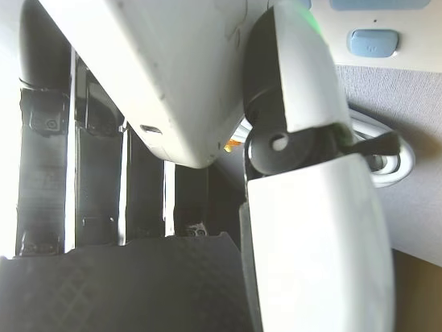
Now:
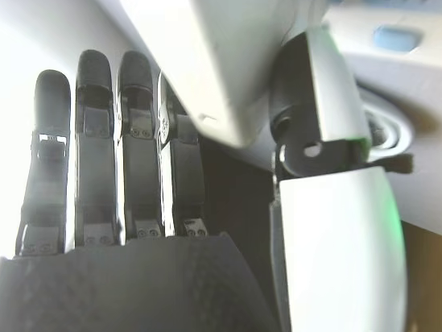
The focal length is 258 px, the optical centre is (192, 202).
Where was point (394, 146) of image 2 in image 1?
[395, 170]
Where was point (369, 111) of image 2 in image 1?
[365, 135]
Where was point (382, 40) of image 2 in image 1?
[360, 46]
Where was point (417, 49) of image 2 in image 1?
[400, 53]
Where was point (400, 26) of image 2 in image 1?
[377, 29]
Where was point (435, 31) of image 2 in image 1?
[416, 30]
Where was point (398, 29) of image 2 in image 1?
[376, 32]
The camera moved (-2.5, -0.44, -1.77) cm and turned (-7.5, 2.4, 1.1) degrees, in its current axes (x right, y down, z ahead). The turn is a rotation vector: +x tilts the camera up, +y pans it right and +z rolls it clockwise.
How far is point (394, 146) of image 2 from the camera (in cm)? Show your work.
Match in image 1: (395, 170)
Lens distortion: too large to triangulate
Estimated depth ≈ 21.9 cm
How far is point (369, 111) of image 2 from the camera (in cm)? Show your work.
Match in image 1: (365, 135)
Lens distortion: too large to triangulate
Estimated depth ≈ 20.3 cm
